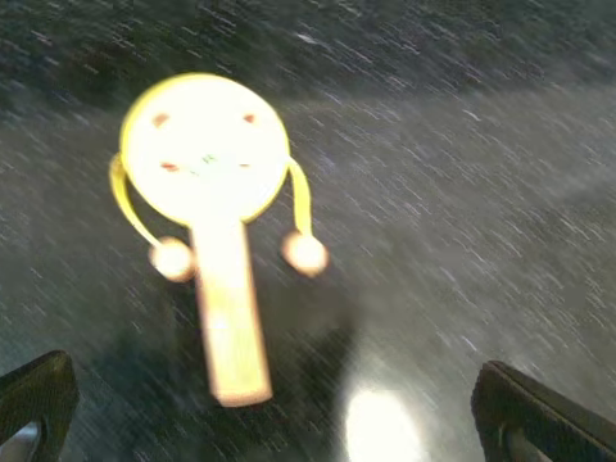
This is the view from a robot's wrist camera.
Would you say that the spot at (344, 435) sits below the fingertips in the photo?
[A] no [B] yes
[B] yes
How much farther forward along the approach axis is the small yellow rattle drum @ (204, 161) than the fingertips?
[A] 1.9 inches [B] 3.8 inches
[A] 1.9 inches
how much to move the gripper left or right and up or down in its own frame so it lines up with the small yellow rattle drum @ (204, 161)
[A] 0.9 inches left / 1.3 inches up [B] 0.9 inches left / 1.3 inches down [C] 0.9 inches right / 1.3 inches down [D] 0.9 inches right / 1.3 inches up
[A] 0.9 inches left / 1.3 inches up
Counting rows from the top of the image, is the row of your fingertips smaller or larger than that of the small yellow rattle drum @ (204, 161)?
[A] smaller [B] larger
[B] larger
